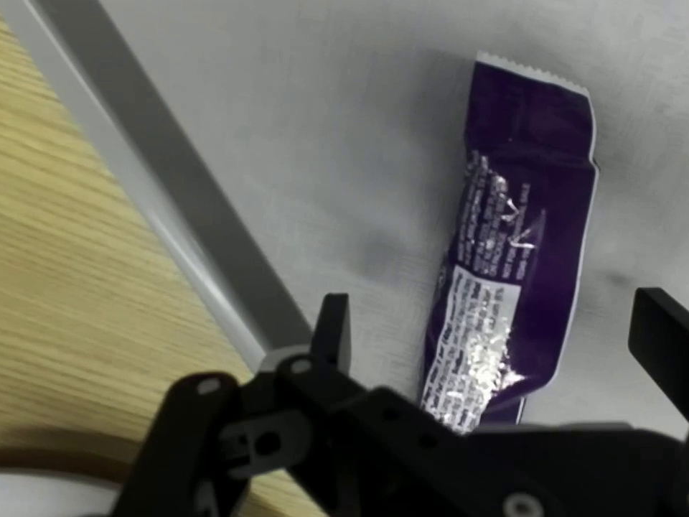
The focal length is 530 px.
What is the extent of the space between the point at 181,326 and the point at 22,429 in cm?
8.7

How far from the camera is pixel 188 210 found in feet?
0.56

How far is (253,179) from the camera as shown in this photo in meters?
0.18

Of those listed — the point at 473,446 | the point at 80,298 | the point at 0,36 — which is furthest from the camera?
the point at 80,298

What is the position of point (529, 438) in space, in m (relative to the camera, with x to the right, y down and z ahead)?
(0.034, 0.033, 0.093)

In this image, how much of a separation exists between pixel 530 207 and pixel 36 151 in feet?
0.52

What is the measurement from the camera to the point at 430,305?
17.8 centimetres

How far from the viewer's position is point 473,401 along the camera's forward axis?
16.8 cm

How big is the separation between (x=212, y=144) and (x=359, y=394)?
0.349ft

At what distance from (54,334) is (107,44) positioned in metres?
0.11

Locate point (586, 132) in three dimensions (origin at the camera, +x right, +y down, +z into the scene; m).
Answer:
(0.066, -0.035, 0.139)

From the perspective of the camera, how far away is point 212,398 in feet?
0.35

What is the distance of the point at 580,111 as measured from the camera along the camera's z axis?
13.8cm

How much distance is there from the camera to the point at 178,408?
0.343 feet

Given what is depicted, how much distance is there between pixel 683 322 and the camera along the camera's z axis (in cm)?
12.8

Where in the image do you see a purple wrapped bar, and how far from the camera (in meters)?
(531, 216), 0.143 meters

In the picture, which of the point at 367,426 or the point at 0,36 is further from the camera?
the point at 0,36

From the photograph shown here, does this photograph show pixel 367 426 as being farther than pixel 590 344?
No

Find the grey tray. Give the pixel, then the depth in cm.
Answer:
(330, 143), 16.9 cm
